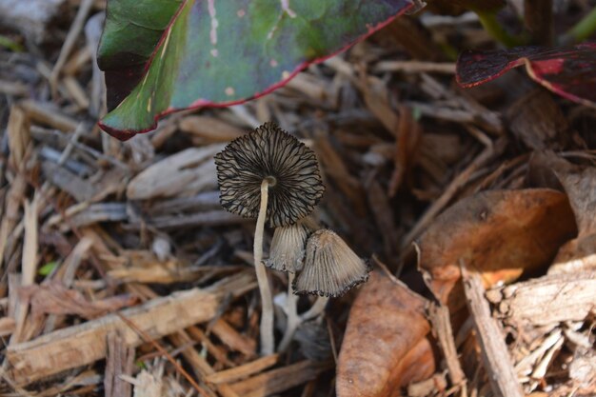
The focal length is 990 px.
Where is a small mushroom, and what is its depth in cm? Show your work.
Pixel: (268, 193)
Edges: (267, 353), (268, 123)
Apparent span = √((268 − 267)² + (353 − 123)²) = 230 px
Physical span ≈ 6.1 cm
Depth = focal length × physical span ÷ apparent span = 990 × 6.1 ÷ 230 = 26.3 cm
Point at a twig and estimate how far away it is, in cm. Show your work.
Pixel: (447, 195)
Edges: (401, 247), (491, 147)
Apparent span = √((491 − 401)² + (247 − 147)²) = 135 px
Physical span ≈ 4.3 cm
Depth = focal length × physical span ÷ apparent span = 990 × 4.3 ÷ 135 = 31.5 cm
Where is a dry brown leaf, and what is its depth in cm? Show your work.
Pixel: (494, 238)
Edges: (422, 268), (568, 208)
Apparent span = √((568 − 422)² + (268 − 208)²) = 158 px
Physical span ≈ 4.6 cm
Depth = focal length × physical span ÷ apparent span = 990 × 4.6 ÷ 158 = 28.8 cm
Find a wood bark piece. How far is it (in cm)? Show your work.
Pixel: (98, 330)
Edges: (9, 368), (252, 283)
Apparent span = √((252 − 9)² + (368 − 283)²) = 257 px
Physical span ≈ 7.7 cm
Depth = focal length × physical span ÷ apparent span = 990 × 7.7 ÷ 257 = 29.7 cm
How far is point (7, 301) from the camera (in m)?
0.303
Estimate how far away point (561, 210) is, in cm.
28.7
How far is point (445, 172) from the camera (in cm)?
33.3
